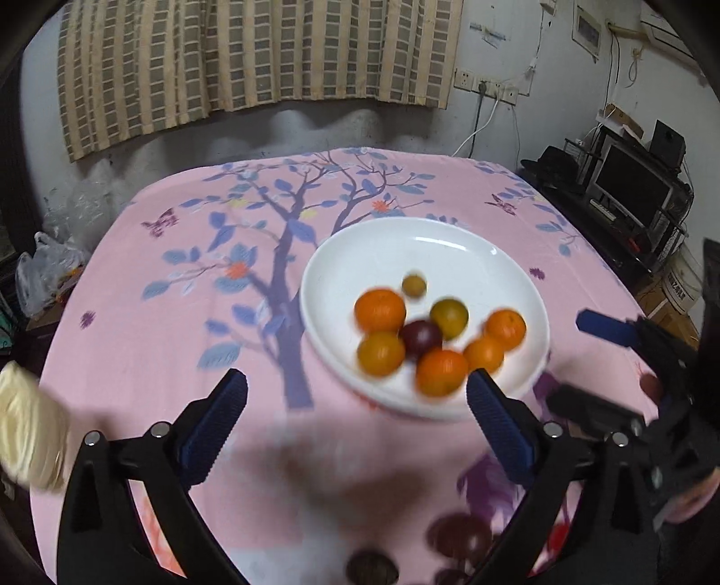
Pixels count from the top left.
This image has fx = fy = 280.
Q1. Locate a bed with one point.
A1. I don't see a bed.

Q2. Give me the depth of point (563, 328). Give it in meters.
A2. approximately 0.269 m

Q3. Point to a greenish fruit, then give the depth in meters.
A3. (449, 317), 0.232 m

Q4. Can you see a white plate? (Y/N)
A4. Y

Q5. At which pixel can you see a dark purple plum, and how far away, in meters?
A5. (420, 337), 0.210 m

